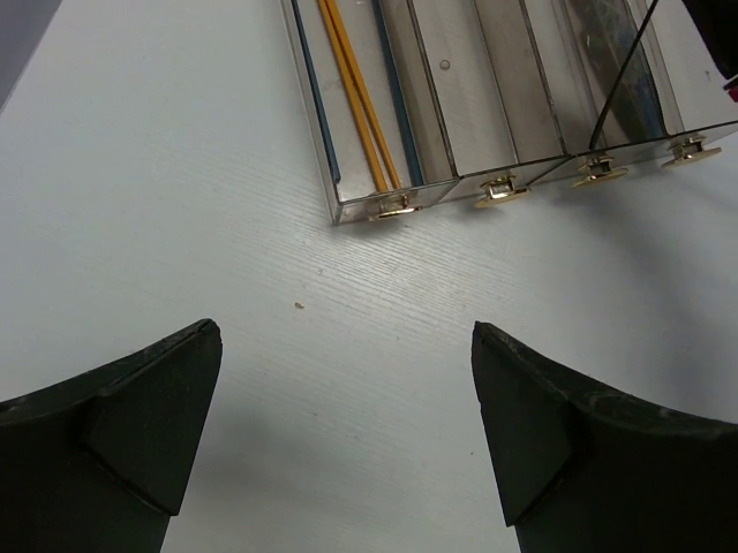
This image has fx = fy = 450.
- Tell me the distance between pixel column 620, row 51 and pixel column 223, row 375. Use cm. Round it. Write numbers in words.
- Forty centimetres.
- Check: pixel column 62, row 281 nearer than 10 centimetres to camera? (Y/N)
- N.
- How much is the distance from pixel column 438, row 470 to pixel column 599, row 501 (cm)? Round it. Write numbers in words.
- Twenty-nine centimetres.
- In this image, which is closer: pixel column 299, row 402 or pixel column 147, row 484?
- Pixel column 147, row 484.
- Distance of pixel column 62, row 281 relative to pixel column 147, row 484 (cm)? Round it. Write numbers in words.
- Twenty-eight centimetres.
- Looking at this photo, what's the depth of pixel column 620, row 51 (cm)? Round it. Write numbers in words.
- Thirty-six centimetres.
- How far is pixel column 223, row 375 from me, looking through this camera (cm)? Round it. Write numbers in words.
- Thirty-two centimetres.
